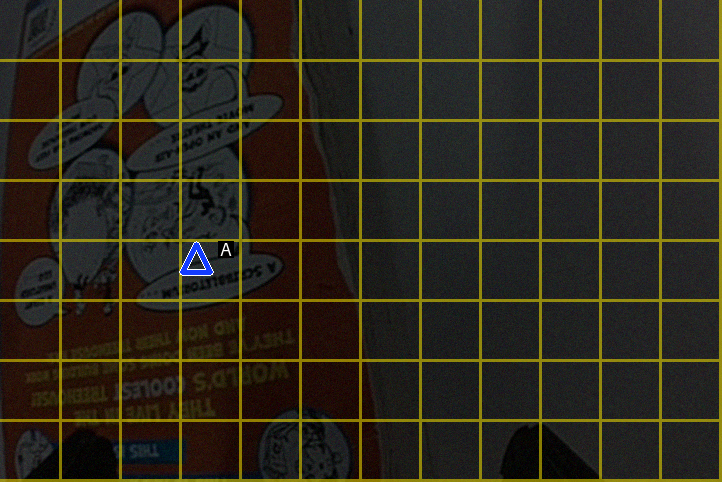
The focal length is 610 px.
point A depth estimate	5.8 in
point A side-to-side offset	left: 1.2 in
